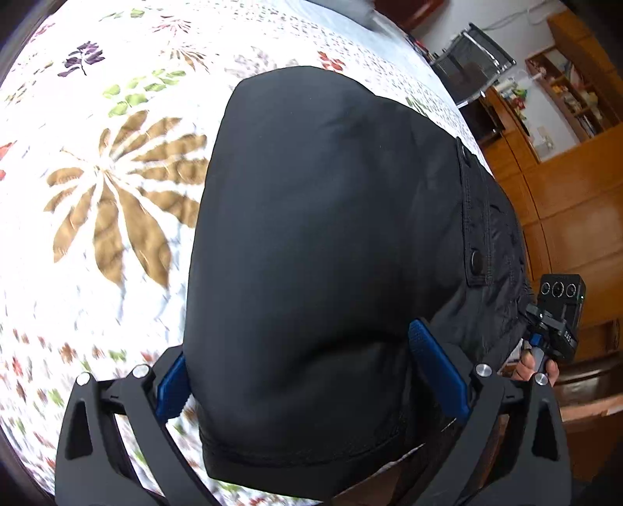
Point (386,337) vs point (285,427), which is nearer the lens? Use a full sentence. In this photo, of point (386,337) and point (285,427), the one closer to the camera is point (285,427).
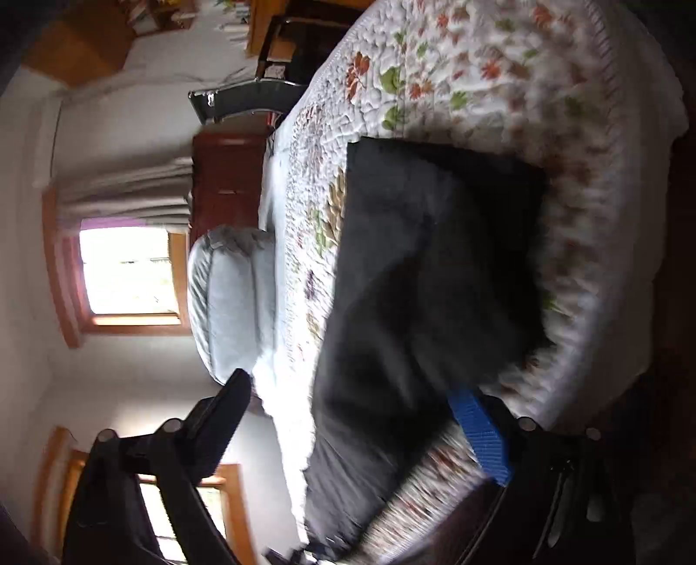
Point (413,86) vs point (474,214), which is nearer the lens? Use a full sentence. In this photo, of point (413,86) and point (474,214), the one closer to the camera is point (474,214).
